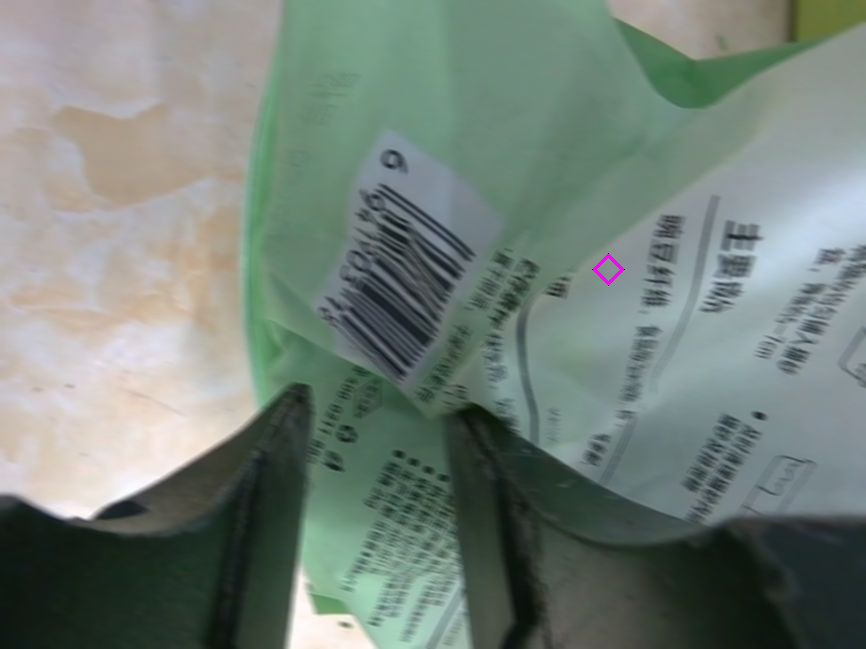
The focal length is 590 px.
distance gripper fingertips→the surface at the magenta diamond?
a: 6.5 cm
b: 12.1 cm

a

